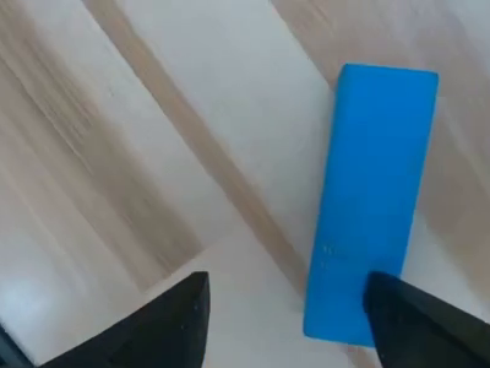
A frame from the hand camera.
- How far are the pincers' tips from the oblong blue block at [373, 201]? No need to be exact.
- 3 cm from the fingertips.
